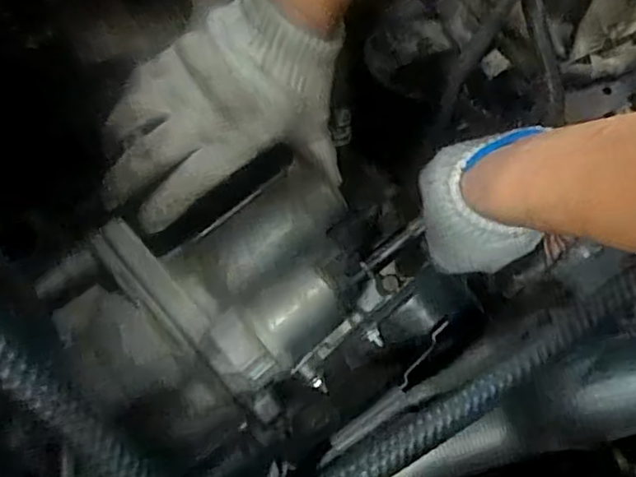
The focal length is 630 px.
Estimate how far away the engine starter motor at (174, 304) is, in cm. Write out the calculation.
Opposite edges: (59, 336), (345, 204)
Actual size ≈ 21.6 cm
Apparent size = √((345 − 59)² + (336 − 204)²) = 315 px
Depth = focal length × actual size / apparent size = 630 × 21.6 / 315 = 43.2 cm
